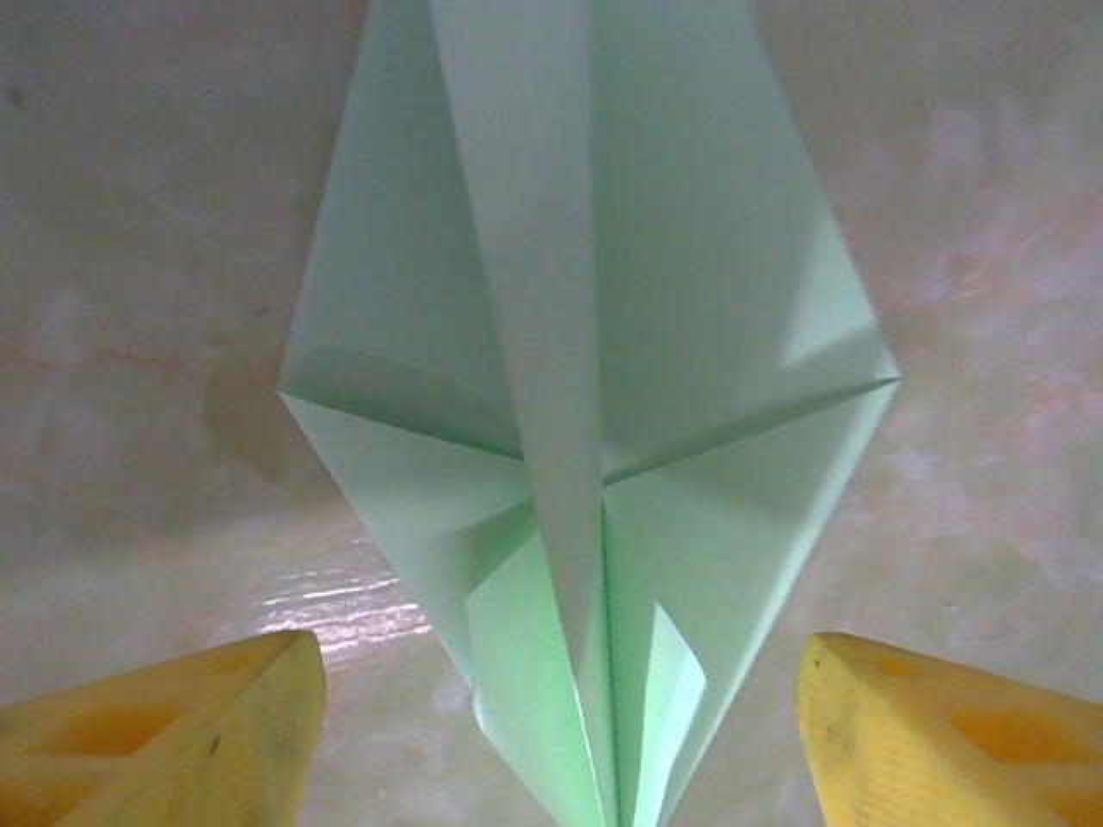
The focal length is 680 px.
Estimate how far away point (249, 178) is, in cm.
10.6
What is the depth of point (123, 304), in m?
0.107
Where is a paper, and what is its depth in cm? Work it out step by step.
Pixel: (588, 378)
Edges: (339, 487), (854, 273)
Size in the image = sqrt((854 - 339)^2 + (487 - 273)^2) = 558 px
Actual size: about 10.6 cm
Distance = focal length * actual size / size in the image = 680 * 10.6 / 558 = 12.9 cm
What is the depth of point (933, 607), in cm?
15.9
